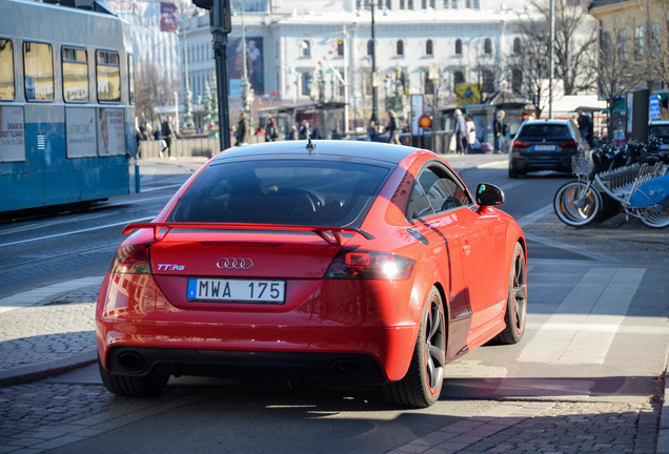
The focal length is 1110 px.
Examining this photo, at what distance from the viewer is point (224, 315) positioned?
17.1 ft

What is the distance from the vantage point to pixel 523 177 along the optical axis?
99.5 feet

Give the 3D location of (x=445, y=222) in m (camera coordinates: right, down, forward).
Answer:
(0.63, -0.03, 6.30)

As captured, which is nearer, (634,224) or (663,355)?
(663,355)

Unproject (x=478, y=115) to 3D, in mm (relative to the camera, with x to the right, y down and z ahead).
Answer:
(7259, -5664, 56062)

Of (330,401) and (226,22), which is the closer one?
(330,401)

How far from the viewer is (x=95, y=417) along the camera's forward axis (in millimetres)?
5582

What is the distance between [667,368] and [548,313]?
2147 mm

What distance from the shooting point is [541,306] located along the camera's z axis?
9.06 m

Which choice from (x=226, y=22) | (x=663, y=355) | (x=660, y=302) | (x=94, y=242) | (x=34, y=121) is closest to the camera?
(x=663, y=355)

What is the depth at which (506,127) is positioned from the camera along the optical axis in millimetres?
52375

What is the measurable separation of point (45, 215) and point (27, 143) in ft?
8.36

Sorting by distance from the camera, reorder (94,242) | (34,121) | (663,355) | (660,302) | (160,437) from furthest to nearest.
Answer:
1. (34,121)
2. (94,242)
3. (660,302)
4. (663,355)
5. (160,437)

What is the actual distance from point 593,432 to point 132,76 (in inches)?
673

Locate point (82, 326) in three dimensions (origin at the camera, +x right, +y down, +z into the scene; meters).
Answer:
(-1.83, 0.72, 8.05)

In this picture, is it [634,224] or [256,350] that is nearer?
[256,350]

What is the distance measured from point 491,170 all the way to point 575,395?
92.0 ft

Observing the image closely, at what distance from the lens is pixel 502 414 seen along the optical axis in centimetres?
559

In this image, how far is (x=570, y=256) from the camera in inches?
502

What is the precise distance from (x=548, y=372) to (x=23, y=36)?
13124 mm

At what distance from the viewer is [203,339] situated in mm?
5246

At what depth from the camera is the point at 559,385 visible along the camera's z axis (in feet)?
20.4

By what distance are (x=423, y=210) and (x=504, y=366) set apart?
4.22 feet
